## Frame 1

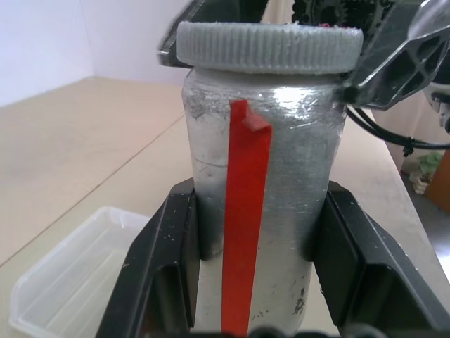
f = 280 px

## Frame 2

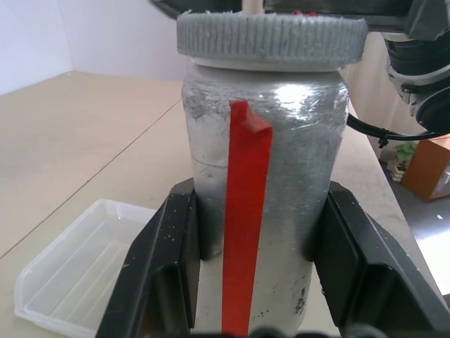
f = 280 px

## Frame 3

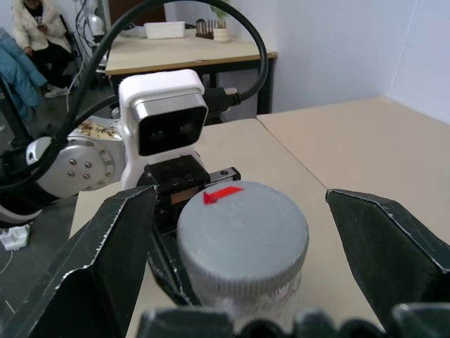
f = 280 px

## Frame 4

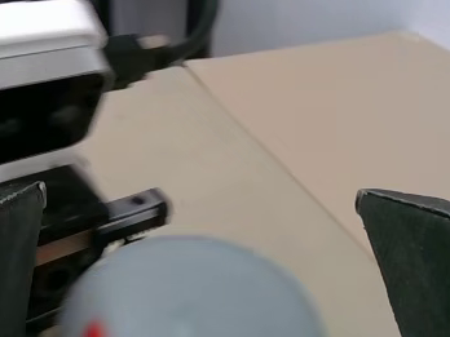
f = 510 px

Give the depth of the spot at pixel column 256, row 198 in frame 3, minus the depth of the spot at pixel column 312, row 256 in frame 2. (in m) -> 0.026 meters
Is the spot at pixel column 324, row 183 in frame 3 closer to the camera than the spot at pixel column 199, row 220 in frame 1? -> No
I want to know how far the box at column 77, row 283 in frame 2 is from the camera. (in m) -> About 0.233 meters
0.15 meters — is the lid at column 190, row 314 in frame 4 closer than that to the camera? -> Yes
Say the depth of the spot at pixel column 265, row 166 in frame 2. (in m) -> About 0.063 meters
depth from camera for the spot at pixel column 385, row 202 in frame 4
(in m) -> About 0.096 meters
